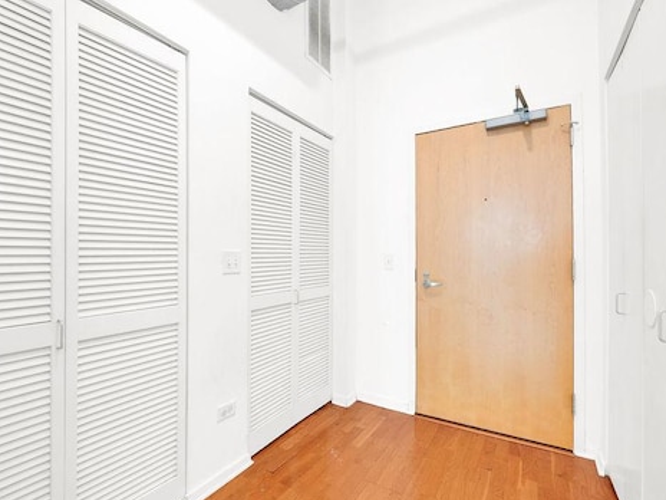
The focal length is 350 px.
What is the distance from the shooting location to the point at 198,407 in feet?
5.52

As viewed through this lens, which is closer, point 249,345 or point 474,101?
point 249,345

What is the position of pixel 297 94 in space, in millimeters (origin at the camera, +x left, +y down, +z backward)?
(246, -1060, -2428)

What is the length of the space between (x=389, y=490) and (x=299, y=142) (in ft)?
7.08

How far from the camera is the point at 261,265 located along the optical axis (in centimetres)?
213

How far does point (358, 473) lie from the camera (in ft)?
6.28

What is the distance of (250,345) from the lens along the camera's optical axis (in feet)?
6.63

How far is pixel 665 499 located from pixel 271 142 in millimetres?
2304

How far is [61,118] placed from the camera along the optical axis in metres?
1.22

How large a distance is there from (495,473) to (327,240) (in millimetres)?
1819

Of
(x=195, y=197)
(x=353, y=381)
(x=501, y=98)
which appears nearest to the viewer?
(x=195, y=197)

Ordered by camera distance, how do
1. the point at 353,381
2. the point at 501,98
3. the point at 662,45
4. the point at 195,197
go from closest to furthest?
the point at 662,45 < the point at 195,197 < the point at 501,98 < the point at 353,381

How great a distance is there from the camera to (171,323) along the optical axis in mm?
1575

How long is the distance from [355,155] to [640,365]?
7.35 feet

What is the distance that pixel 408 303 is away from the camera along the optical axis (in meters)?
2.69

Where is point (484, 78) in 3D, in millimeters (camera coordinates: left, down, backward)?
(-1030, -1168, -2485)

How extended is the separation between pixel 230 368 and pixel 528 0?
2919 mm

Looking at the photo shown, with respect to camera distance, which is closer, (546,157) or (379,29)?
(546,157)

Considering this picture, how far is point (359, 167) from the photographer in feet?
9.80

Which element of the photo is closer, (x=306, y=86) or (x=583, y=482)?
(x=583, y=482)

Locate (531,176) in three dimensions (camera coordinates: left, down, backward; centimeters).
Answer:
(-126, -46, -230)

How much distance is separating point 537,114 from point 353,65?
59.0 inches

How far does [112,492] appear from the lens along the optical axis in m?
1.34
